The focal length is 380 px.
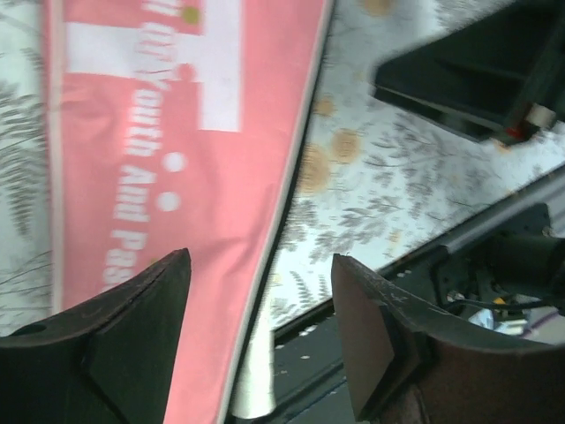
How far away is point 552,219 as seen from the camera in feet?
1.56

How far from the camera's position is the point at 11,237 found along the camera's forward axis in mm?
212

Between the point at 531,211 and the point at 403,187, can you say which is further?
the point at 531,211

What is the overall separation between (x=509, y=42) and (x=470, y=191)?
0.23m

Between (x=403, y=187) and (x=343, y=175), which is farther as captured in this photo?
(x=403, y=187)

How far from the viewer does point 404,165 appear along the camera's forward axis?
0.36m

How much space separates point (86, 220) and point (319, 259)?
0.586 feet

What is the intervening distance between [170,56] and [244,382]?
22.0 cm

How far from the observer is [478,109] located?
204 mm

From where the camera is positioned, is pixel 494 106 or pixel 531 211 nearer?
pixel 494 106

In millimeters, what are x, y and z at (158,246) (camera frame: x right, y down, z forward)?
(-75, 21, 227)

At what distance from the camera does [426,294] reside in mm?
375

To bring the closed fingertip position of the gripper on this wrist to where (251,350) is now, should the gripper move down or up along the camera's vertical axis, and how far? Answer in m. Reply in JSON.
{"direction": "down", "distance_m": 0.076}

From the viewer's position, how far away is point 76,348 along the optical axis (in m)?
0.06

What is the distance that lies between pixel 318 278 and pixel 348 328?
193 millimetres

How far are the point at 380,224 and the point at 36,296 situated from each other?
27.0 centimetres

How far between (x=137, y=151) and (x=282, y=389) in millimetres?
212

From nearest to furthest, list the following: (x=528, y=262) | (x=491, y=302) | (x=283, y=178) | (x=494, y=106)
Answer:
(x=494, y=106), (x=283, y=178), (x=528, y=262), (x=491, y=302)

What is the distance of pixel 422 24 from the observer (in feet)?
1.20

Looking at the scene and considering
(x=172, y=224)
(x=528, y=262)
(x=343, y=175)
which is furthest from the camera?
(x=528, y=262)

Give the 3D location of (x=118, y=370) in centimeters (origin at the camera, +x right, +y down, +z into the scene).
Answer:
(-3.5, 3.4, 7.9)

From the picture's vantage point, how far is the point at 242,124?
0.24m

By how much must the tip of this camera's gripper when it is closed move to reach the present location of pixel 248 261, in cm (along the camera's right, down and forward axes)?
(-1.4, 1.2, 10.0)

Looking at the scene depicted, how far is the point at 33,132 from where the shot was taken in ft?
0.71

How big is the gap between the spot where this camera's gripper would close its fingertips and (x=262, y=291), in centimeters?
11.1

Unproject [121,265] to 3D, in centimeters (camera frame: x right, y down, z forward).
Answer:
(-9.6, 3.2, 22.0)

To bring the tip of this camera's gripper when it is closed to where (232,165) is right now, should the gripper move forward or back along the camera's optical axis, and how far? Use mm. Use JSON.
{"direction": "forward", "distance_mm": 93}
